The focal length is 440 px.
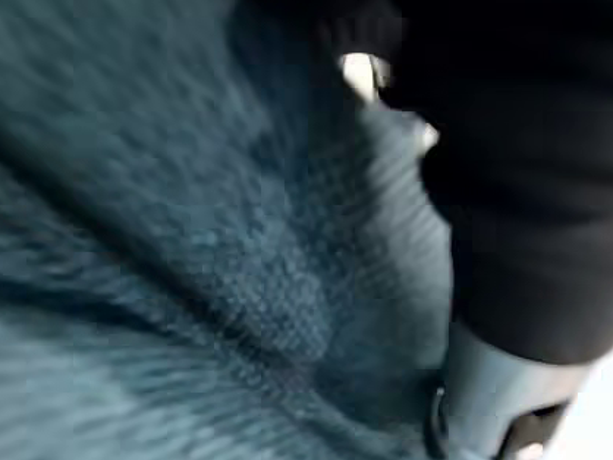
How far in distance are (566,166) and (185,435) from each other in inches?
2.88

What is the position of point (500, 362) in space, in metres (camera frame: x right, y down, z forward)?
(0.040, 0.027, 0.085)

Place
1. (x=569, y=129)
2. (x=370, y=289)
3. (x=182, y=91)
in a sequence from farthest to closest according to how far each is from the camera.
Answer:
(x=370, y=289) → (x=182, y=91) → (x=569, y=129)

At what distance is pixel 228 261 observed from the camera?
0.088m

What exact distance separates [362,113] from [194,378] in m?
0.061

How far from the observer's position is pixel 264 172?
0.087 metres

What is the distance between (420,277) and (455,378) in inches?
1.22

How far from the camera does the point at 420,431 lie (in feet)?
0.362

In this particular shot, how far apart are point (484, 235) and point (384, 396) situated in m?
0.058

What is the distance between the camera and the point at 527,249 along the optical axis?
0.071 meters

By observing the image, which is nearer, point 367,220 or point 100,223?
point 100,223

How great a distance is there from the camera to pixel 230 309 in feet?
0.290

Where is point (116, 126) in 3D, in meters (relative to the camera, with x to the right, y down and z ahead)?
(-0.029, -0.016, 0.077)

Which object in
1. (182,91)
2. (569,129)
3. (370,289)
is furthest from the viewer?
(370,289)

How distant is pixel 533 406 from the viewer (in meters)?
0.084

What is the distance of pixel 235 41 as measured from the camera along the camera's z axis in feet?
0.276

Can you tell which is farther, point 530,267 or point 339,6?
point 339,6

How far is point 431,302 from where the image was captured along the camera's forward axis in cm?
11.8

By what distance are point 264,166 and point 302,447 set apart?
5.8 centimetres

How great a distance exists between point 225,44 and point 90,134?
0.088ft

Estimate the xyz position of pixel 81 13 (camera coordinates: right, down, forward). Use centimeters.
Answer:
(-3.1, -3.0, 7.3)

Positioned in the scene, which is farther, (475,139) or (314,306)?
(314,306)

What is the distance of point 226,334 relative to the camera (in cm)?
8.8
